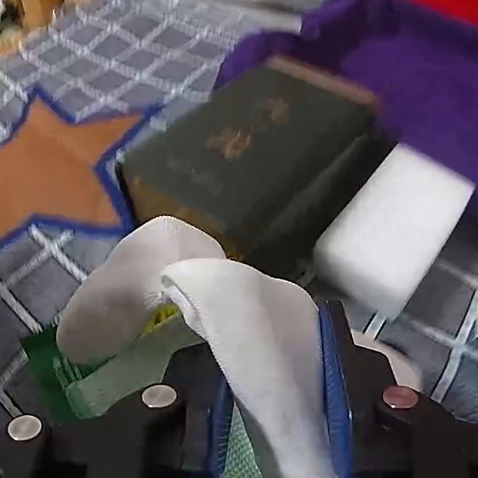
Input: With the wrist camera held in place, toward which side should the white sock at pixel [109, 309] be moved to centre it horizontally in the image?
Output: right
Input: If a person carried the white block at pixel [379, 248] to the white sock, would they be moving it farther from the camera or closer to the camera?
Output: closer
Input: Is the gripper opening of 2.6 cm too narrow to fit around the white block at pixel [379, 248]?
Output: yes
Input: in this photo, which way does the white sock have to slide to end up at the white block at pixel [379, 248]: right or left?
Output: right
